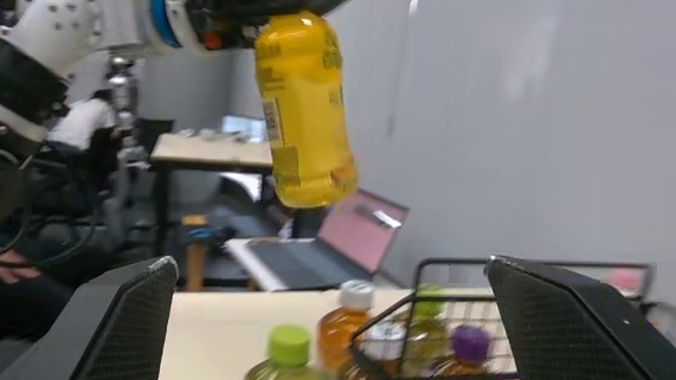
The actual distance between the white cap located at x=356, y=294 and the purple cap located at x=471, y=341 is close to 0.105 m.
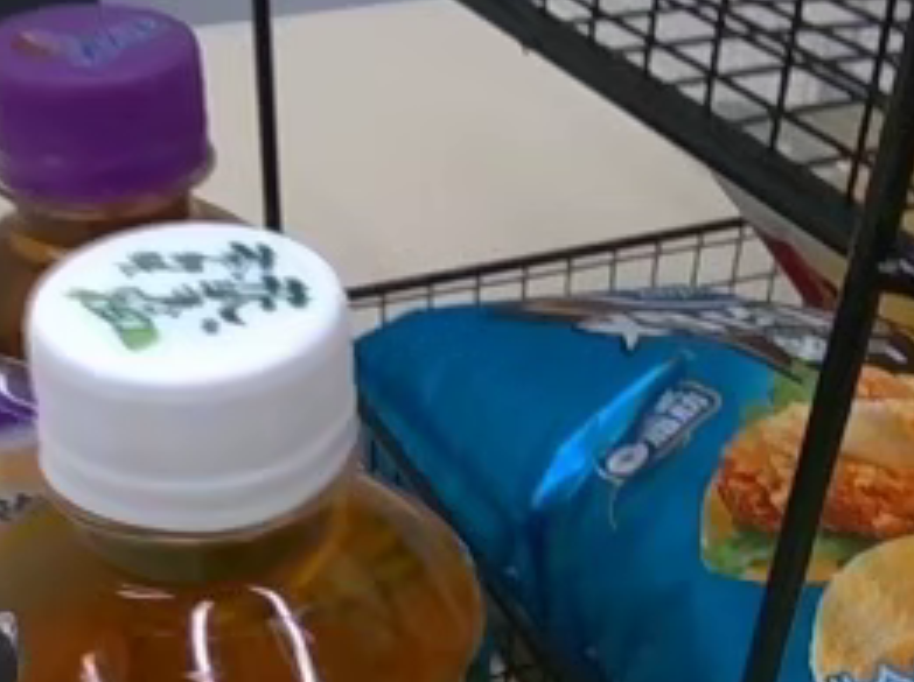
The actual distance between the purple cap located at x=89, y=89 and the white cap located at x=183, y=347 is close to 0.065 m.
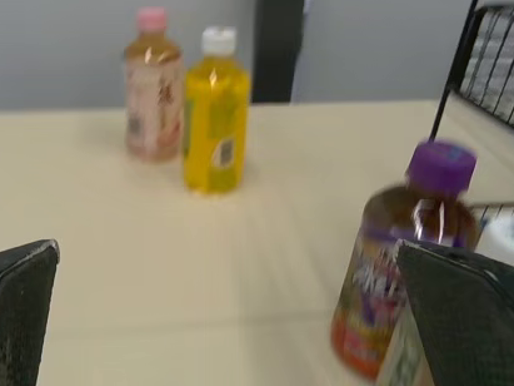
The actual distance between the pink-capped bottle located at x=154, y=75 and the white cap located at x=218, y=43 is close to 0.089 m.
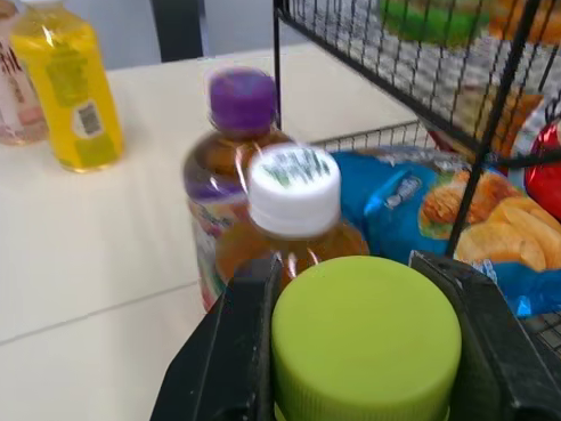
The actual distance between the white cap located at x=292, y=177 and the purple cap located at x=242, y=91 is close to 0.065 m.
